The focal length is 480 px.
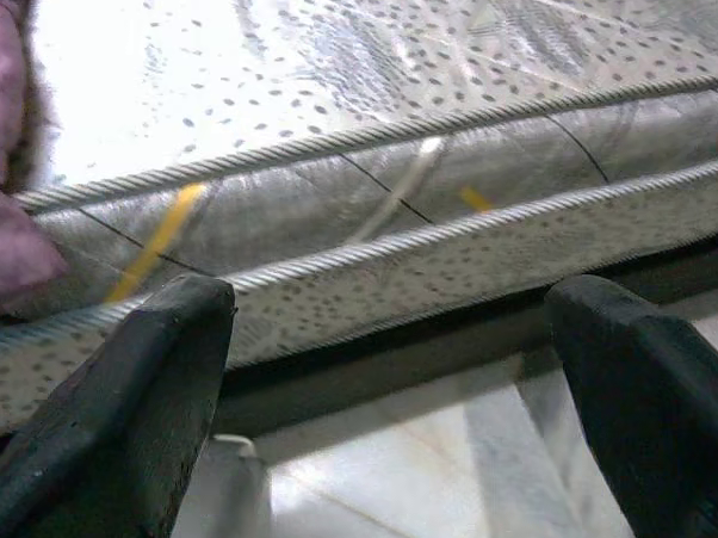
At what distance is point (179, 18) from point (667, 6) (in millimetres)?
391

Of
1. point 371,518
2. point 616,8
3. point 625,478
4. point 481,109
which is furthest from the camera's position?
point 371,518

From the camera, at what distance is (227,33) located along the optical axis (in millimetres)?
334

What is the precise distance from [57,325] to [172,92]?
15.4 cm

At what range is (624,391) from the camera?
75mm

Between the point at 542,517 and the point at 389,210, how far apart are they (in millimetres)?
456

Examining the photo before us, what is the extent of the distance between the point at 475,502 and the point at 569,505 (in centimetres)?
11.8

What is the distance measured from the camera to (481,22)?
368mm

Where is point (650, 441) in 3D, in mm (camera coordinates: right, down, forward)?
(41, 24, 69)

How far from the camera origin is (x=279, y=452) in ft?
1.895

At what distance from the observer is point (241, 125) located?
289mm

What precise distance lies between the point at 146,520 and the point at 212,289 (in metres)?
0.037

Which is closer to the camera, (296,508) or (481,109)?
(481,109)

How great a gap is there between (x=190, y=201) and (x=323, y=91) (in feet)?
0.373

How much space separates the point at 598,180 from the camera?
14.09 inches

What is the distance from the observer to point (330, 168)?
0.939ft

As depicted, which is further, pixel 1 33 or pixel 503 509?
pixel 503 509

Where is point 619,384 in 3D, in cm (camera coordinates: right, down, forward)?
(4.1, 1.8, 7.6)

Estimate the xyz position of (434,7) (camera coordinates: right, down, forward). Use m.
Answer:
(0.058, -0.202, 0.372)

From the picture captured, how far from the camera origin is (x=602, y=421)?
83 millimetres

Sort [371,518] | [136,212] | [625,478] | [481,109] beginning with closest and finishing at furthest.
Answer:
[625,478] < [136,212] < [481,109] < [371,518]

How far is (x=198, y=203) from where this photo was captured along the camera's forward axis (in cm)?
26.7

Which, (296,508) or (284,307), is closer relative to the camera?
(284,307)
